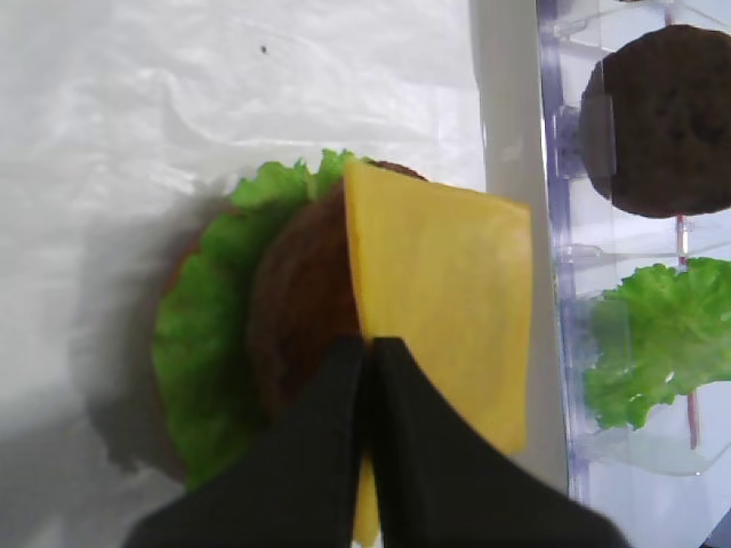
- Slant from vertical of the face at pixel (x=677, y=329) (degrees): 18
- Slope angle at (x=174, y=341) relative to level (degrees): 19
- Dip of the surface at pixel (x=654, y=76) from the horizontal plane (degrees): 84
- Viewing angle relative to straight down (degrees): 41
